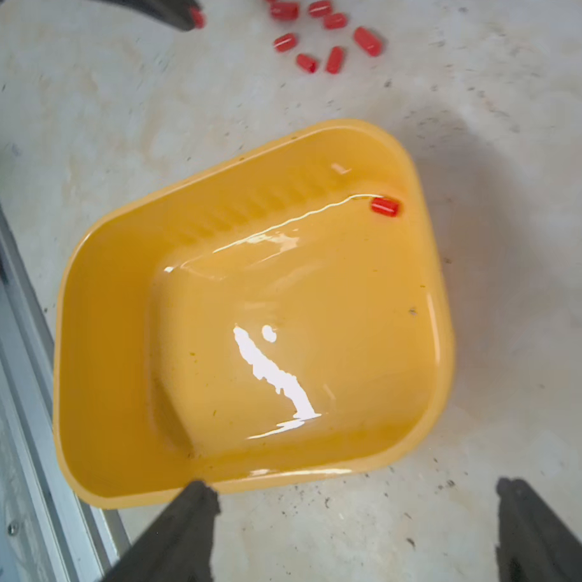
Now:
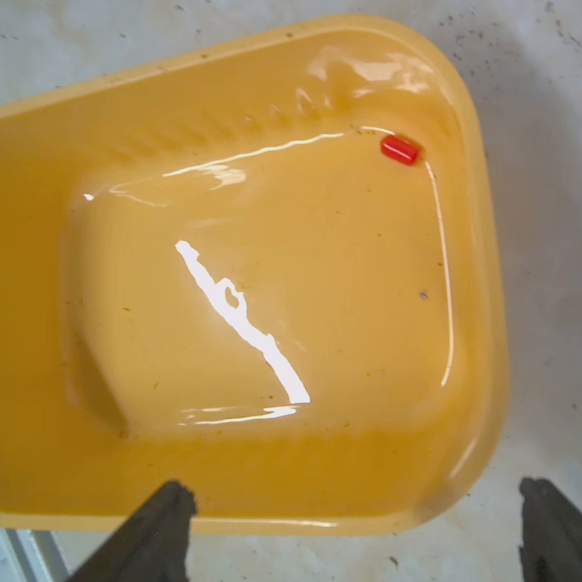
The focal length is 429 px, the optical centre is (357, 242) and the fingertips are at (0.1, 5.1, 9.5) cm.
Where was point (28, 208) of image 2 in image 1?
[124, 284]
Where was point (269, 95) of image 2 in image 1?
[287, 181]
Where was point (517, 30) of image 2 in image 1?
[460, 113]
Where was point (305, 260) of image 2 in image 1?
[322, 298]
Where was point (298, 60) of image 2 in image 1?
[303, 154]
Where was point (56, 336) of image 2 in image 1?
[141, 382]
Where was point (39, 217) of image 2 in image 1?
[132, 290]
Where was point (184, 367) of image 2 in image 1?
[235, 394]
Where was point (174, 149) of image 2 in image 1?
[225, 229]
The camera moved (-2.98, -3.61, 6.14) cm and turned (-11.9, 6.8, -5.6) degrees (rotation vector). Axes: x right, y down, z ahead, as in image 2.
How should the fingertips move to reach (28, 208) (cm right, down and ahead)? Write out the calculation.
In image 1: (124, 284)
Lens distortion: small, but non-square pixels can throw off triangulation
Estimated depth: about 22.9 cm
Right of the camera = (x - centre x) * depth / focal length = (28 - 357) * 22.9 / 429 = -17.6 cm
Down from the camera = (y - centre y) * depth / focal length = (208 - 242) * 22.9 / 429 = -1.8 cm
Offset = (right, down, depth) - fingertips = (-17.6, -1.8, 22.9) - (0.1, 5.1, 9.5) = (-17.7, -6.9, 13.4) cm
Between the fingers? no
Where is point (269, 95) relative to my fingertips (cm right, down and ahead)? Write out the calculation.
In image 1: (287, 181)
Lens distortion: small
Without the rotation = (287, 181) rotated by (11.9, -6.8, 5.6) degrees = (239, 73)
Shift in x = 239 - 269 = -30 px
Pixels from centre = 239 - 357 = -118 px
Depth = (focal length * move right - pixels from centre * move ahead) / shift = (429 * (-2.98) - (-118) * 6.14) / (-30) = (-1278.42 - (-724.52)) / (-30) = -553.9 / (-30) = 18.5 cm
Right of the camera: about -3.8 cm
Down from the camera: about -5.9 cm
Offset = (right, down, depth) - fingertips = (-3.8, -5.9, 18.5) - (0.1, 5.1, 9.5) = (-3.9, -11.0, 9.0) cm
Between the fingers? no
